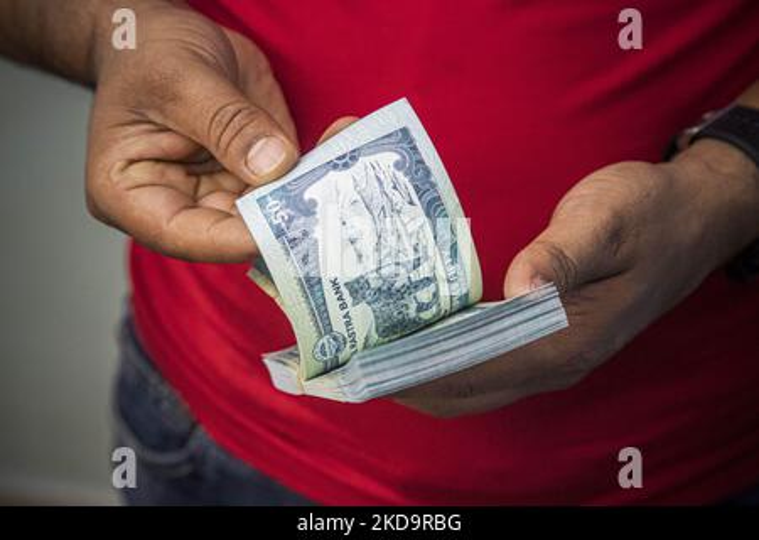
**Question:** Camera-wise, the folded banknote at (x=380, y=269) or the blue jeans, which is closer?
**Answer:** The folded banknote

